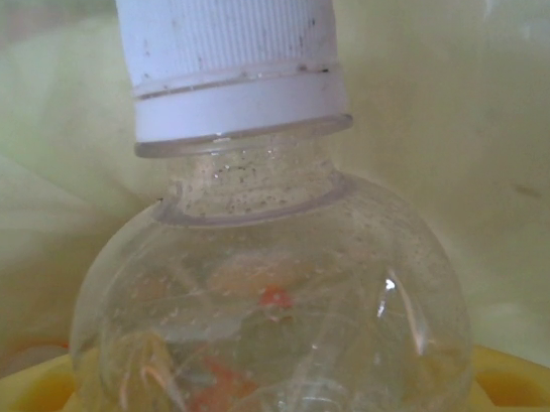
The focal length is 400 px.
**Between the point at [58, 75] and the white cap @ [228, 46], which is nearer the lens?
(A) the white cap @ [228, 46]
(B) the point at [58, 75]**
(A)

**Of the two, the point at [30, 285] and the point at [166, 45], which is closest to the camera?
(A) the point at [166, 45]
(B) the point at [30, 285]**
(A)

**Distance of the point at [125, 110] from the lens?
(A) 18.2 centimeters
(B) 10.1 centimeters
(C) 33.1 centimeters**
(A)

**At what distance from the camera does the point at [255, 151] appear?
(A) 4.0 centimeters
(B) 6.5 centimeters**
(B)

